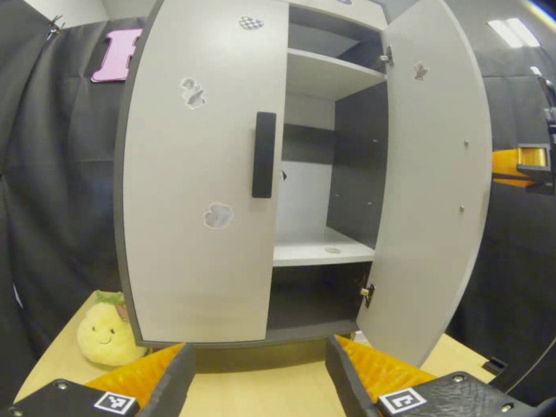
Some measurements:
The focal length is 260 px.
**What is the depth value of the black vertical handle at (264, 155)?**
About 38.5cm.

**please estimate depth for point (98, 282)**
About 81.7cm.

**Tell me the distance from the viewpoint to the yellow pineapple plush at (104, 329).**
About 43.1cm.

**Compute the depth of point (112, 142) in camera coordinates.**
About 74.1cm.

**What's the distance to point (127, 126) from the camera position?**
About 34.2cm.

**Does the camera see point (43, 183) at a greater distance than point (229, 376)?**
Yes.

